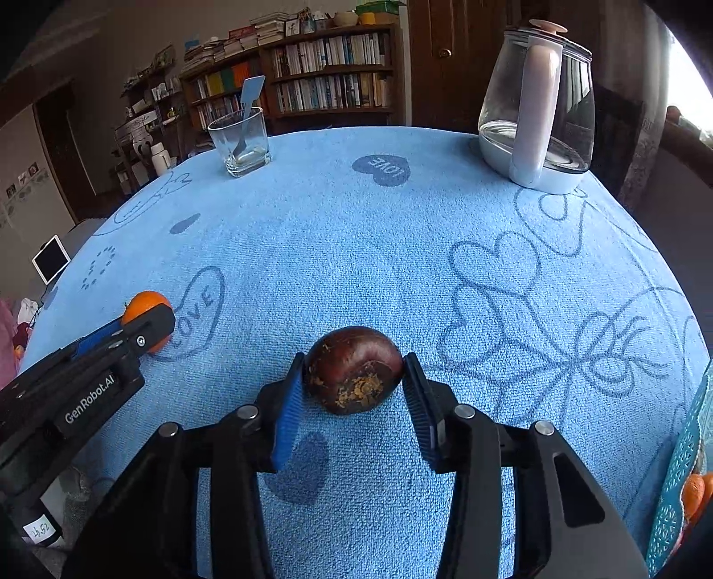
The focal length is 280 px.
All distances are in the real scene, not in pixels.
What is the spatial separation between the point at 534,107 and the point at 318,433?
0.273 metres

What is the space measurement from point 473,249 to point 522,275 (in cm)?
4.0

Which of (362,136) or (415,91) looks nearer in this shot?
(362,136)

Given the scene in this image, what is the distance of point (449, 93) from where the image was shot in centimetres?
124.9

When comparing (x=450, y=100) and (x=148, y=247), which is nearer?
(x=148, y=247)

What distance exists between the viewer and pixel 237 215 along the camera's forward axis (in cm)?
23.4

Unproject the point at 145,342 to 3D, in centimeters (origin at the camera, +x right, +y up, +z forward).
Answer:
(-10.5, -2.6, 10.7)

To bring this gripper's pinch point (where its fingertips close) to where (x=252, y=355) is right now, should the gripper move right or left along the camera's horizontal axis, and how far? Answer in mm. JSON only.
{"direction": "left", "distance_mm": 59}

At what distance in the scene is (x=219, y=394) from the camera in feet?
0.427

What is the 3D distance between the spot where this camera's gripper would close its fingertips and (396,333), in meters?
0.031

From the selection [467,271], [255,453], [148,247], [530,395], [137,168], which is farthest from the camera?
[137,168]

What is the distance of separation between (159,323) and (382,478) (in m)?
0.140

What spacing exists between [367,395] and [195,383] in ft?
0.340

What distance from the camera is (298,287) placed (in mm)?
172

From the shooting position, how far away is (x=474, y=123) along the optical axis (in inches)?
52.49

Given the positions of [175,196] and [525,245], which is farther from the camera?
[175,196]

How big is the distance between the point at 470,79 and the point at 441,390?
5.842 ft

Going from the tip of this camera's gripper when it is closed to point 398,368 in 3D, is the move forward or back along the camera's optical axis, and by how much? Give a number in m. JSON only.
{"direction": "back", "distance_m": 0.019}

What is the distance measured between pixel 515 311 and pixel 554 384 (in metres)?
0.051

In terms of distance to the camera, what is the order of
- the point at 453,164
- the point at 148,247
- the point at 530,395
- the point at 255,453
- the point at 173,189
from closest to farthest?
the point at 255,453 → the point at 530,395 → the point at 148,247 → the point at 453,164 → the point at 173,189

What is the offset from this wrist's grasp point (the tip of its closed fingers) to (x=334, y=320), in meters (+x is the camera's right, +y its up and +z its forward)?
(-0.012, 0.020, 0.027)

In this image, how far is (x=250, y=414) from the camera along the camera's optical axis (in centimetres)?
7.3

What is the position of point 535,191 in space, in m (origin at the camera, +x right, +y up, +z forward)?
(0.196, 0.108, 0.232)

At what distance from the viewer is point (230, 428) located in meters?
0.065

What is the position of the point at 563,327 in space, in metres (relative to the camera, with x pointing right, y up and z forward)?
(0.131, -0.022, 0.133)

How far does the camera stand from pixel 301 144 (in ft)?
1.120

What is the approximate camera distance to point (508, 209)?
0.209 meters
